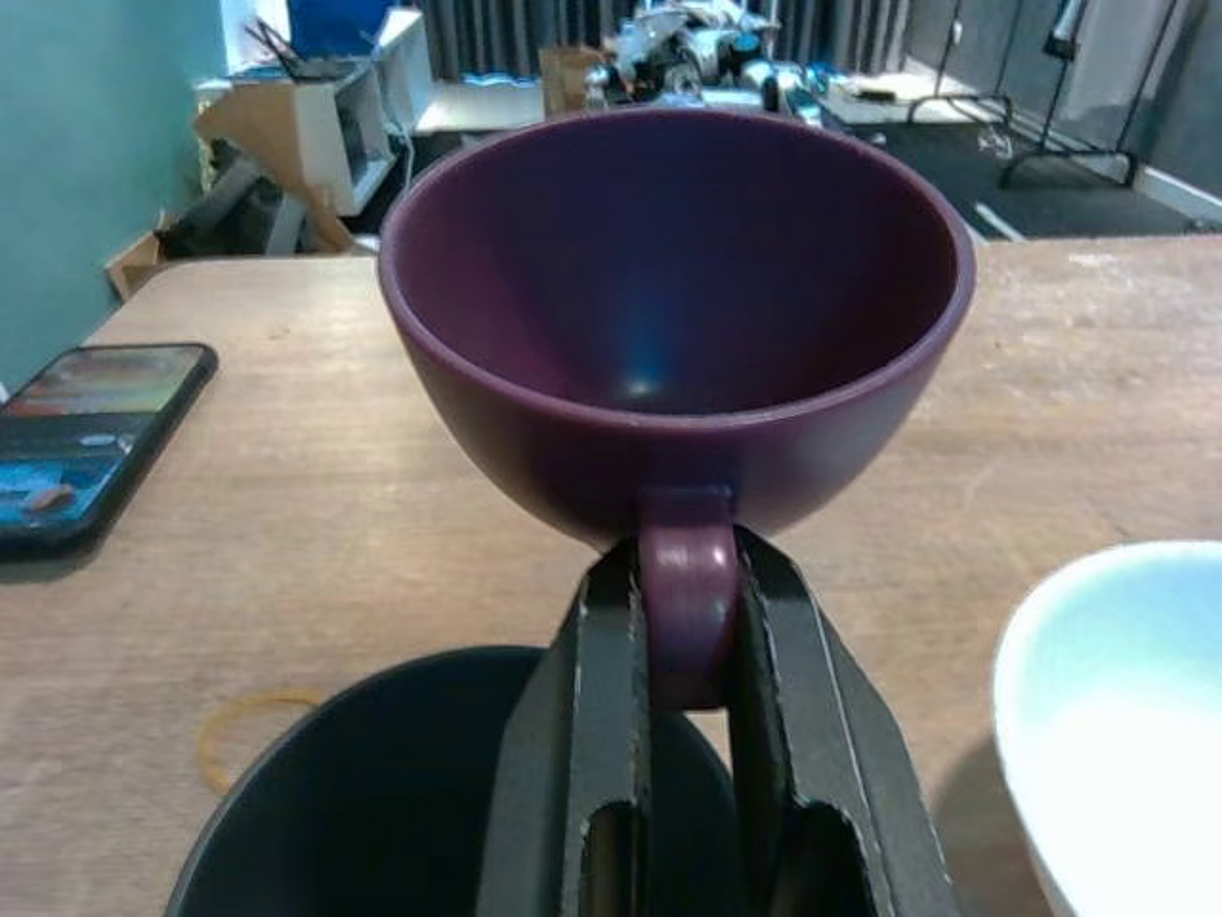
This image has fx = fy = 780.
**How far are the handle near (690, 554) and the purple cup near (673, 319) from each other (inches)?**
Around 3.5 in

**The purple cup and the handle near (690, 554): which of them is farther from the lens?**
The purple cup

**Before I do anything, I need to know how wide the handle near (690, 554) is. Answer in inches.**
Around 0.4 in

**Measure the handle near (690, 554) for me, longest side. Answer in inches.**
Around 1.0 in

